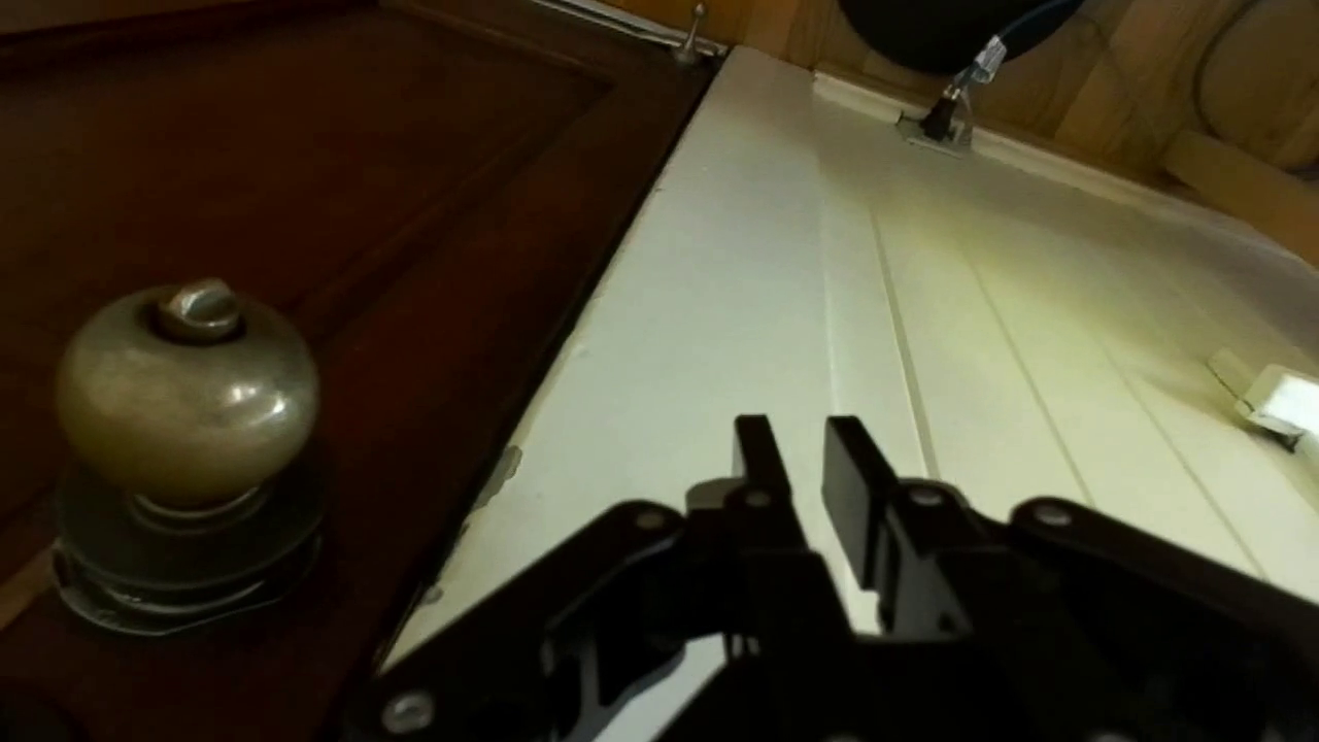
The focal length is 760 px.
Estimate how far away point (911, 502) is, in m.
0.13
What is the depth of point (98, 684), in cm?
17.7
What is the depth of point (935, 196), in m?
0.62
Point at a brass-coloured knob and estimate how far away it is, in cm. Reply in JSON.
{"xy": [185, 384], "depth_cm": 16.4}
